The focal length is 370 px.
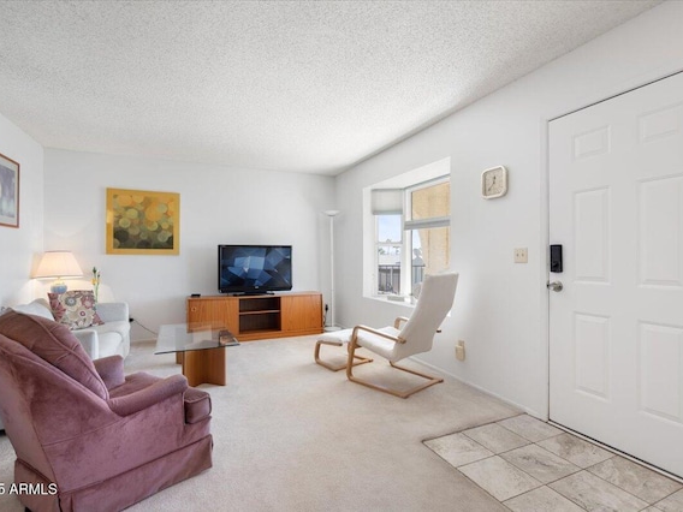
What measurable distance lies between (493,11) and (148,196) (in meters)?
4.66

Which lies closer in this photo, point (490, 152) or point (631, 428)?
point (631, 428)

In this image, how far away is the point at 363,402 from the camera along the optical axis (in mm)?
2884

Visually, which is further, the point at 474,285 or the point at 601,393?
the point at 474,285

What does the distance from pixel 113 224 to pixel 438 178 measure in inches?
166

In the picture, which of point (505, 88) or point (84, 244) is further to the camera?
point (84, 244)

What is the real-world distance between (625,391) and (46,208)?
606 centimetres

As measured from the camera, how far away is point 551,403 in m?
2.50

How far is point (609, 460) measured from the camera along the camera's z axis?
201 centimetres

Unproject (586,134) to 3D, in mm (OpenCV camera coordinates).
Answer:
(1571, -782, 2286)

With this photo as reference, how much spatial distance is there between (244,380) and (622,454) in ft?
9.43

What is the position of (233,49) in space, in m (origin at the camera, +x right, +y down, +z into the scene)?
(-0.70, -1.35, 2.43)

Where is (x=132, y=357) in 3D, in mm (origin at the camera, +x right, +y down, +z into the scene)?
(-2329, 1138, 4184)

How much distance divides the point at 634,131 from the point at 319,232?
4549 millimetres

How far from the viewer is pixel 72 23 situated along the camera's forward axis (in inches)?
86.3

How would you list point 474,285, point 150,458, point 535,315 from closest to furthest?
1. point 150,458
2. point 535,315
3. point 474,285

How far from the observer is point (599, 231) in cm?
222

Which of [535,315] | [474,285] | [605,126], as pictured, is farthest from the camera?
[474,285]

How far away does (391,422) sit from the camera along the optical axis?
2.52 metres

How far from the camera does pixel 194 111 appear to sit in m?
3.46

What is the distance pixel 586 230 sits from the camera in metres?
2.29

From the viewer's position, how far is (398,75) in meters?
2.72

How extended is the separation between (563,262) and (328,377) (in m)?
2.23
